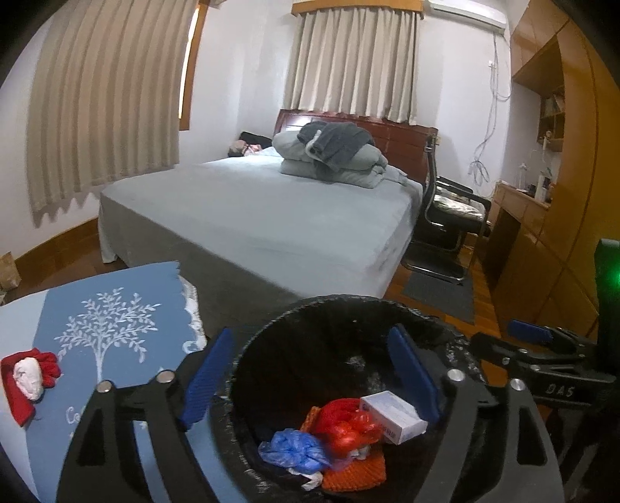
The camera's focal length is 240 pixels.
> If you stretched a string from the black chair located at <450, 217> straight to the white box located at <395, 416>, how long would it be? I need it in millimeters. Answer in JSON.
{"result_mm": 1379}
> Say the depth of the red plastic bag located at <345, 426>. I need it in millimeters. Answer in JSON.
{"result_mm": 263}
> What's the depth of the black bag located at <349, 321> in this frame? I need it in millimeters. Answer in JSON.
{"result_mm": 360}
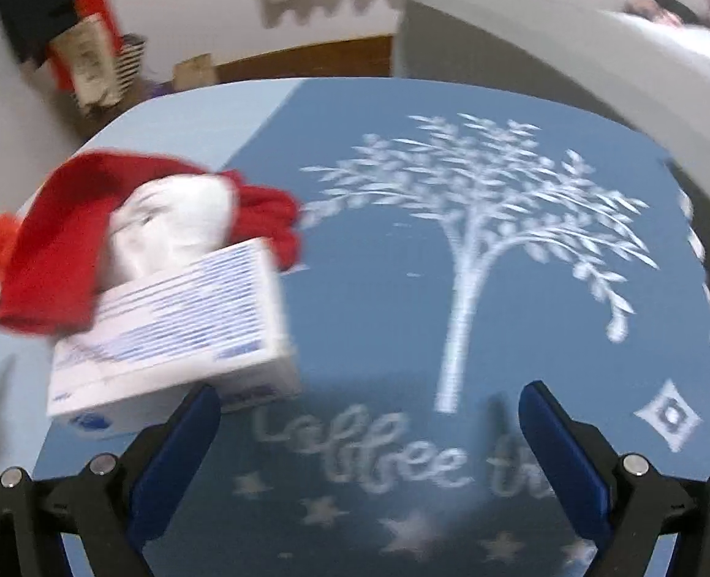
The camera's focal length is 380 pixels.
> If you stretched a string from point <549, 341> straight to point <240, 117>, how long would it be? I need it in millimeters. Answer in JSON.
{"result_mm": 292}
> Say the depth of point <240, 117>. I need it in millimeters. Answer in JSON.
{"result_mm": 292}
> What's the depth of the box located at <173, 337> in this frame? I need it in millimeters. Answer in JSON.
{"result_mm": 118}
